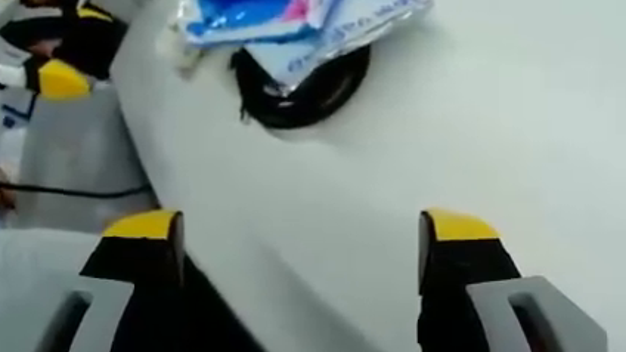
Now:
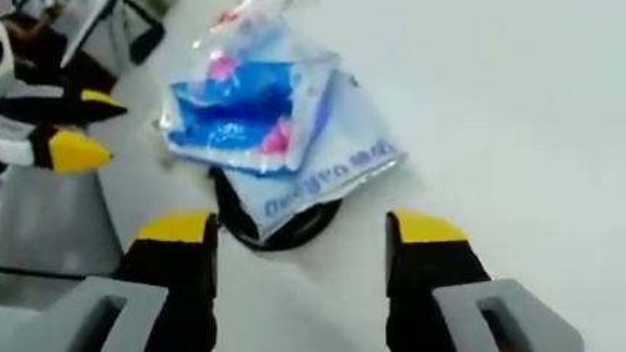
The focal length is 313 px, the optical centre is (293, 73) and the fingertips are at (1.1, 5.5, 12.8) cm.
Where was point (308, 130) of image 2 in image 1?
out of view
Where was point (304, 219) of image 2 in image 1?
[330, 85]
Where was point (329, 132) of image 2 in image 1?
out of view
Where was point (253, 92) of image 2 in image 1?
out of view
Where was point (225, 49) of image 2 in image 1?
out of view
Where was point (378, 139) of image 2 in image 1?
out of view
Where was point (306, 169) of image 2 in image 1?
[329, 26]
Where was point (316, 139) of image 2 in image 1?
[338, 3]
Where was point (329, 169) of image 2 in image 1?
[353, 22]
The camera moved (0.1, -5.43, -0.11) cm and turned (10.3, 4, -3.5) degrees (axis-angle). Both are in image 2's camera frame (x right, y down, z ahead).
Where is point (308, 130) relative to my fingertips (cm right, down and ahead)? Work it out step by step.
In image 1: out of view, so can't triangulate
Depth ≈ 21.1 cm
Right of the camera = (x − centre x) × depth / focal length = (308 − 293) × 21.1 / 313 = 1.0 cm
Down from the camera = (y − centre y) × depth / focal length = (130 − 73) × 21.1 / 313 = 3.8 cm
Offset = (right, down, depth) − fingertips = (1.0, 3.8, 21.1) − (1.1, 5.5, 12.8) = (-0.1, -1.7, 8.3) cm
Between the fingers? no
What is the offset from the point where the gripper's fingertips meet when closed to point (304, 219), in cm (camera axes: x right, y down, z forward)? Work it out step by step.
In image 1: (330, 85)
Lens distortion: too large to triangulate
Depth ≈ 19.8 cm
Right of the camera ≈ 0.8 cm
Down from the camera ≈ 10.0 cm
Offset = (right, down, depth) − fingertips = (0.8, 10.0, 19.8) − (1.1, 5.5, 12.8) = (-0.3, 4.5, 7.0) cm
Between the fingers? no
